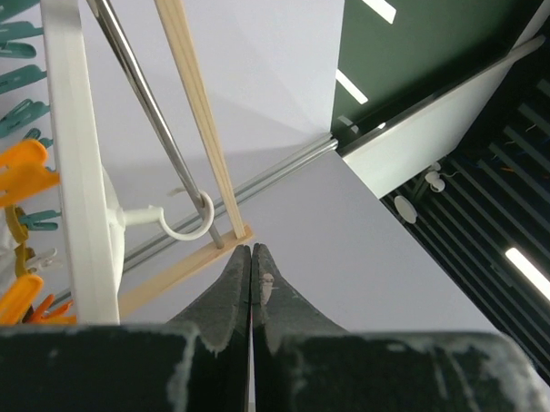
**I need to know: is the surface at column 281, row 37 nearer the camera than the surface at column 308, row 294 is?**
yes

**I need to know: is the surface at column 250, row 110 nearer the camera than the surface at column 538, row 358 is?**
yes

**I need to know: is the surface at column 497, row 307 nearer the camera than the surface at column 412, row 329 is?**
no

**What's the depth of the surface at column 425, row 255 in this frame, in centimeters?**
84.1 cm

